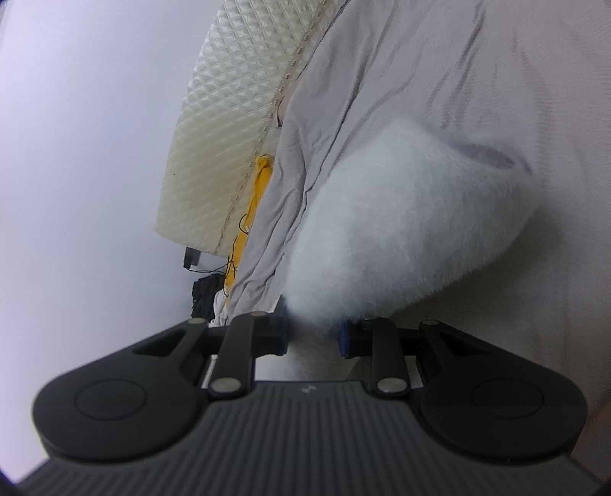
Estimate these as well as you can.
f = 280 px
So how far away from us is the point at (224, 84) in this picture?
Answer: 96.1 centimetres
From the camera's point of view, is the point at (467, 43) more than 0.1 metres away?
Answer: Yes
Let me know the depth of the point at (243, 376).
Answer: 6.1 centimetres
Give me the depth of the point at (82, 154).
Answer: 107.0 centimetres
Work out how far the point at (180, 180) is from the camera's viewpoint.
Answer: 117.7 centimetres
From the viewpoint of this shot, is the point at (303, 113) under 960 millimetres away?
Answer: Yes
